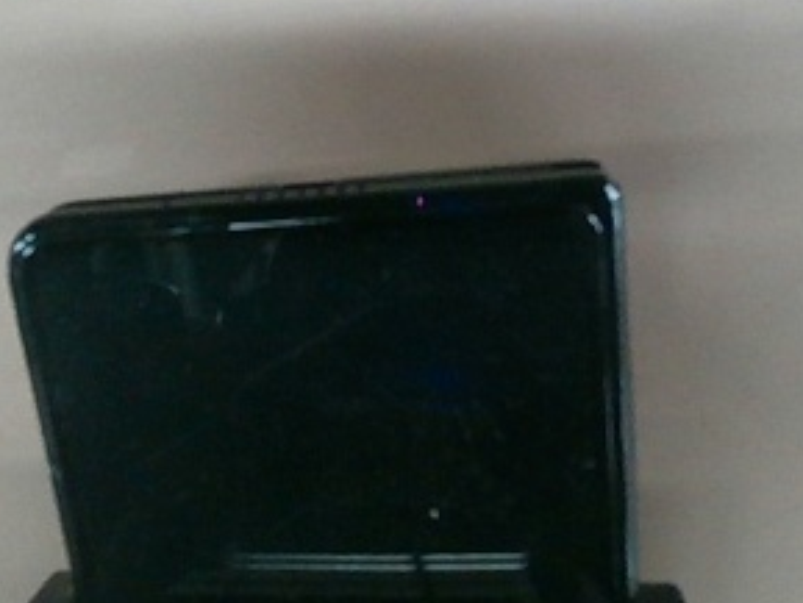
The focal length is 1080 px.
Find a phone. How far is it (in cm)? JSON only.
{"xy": [337, 404], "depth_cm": 12.9}
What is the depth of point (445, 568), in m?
0.135
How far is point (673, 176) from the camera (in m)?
0.180
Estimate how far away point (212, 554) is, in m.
0.135
